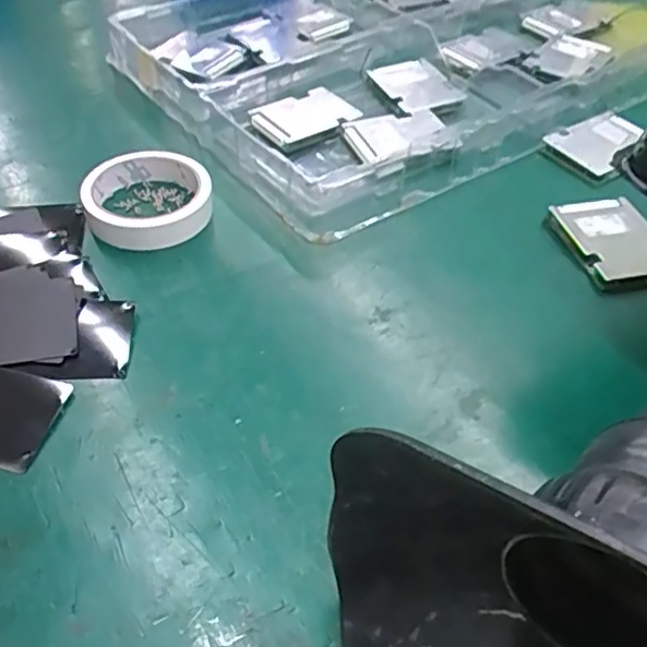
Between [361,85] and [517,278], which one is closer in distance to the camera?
[517,278]

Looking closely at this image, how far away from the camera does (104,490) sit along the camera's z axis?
0.312 metres

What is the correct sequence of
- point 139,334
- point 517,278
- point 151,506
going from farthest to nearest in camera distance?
point 517,278 > point 139,334 > point 151,506

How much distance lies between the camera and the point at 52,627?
0.262m

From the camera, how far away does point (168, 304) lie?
0.414 meters

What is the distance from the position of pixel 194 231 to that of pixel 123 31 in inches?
9.71

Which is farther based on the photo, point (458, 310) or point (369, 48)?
point (369, 48)

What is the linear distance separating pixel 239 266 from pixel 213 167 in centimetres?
15.0

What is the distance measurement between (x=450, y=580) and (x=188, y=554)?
0.392 ft

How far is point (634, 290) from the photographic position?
1.476ft

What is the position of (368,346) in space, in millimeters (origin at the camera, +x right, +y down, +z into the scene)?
(26, 15, 398)

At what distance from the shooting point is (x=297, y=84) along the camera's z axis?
1.987 feet

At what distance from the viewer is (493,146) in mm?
553

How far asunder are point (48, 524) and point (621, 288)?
1.247 feet

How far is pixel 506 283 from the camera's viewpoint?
0.444m

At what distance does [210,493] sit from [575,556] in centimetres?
17.0

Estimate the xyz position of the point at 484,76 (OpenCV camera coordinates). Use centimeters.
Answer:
(13.8, -21.4, 61.0)

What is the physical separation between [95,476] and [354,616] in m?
0.148

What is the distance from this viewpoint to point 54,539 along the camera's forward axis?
0.292 meters

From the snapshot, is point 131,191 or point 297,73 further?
point 297,73

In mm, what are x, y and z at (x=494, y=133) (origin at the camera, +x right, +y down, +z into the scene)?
(136, -151, 559)

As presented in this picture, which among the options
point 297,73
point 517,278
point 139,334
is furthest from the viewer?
point 297,73

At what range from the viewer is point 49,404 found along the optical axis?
348 mm
